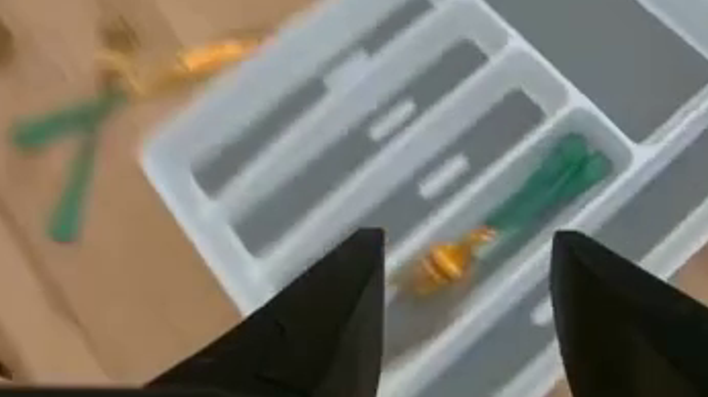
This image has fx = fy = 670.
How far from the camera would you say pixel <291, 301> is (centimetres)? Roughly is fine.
That's 8 cm.
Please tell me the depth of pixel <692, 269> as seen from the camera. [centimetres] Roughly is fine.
I'd estimate 43 cm.
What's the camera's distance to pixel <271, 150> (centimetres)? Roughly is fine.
Approximately 50 cm.
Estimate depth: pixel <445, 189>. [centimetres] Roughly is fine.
Somewhere near 48 cm.
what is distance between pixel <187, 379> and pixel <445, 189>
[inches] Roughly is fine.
It's about 17 in.
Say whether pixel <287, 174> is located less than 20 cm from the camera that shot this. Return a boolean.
False
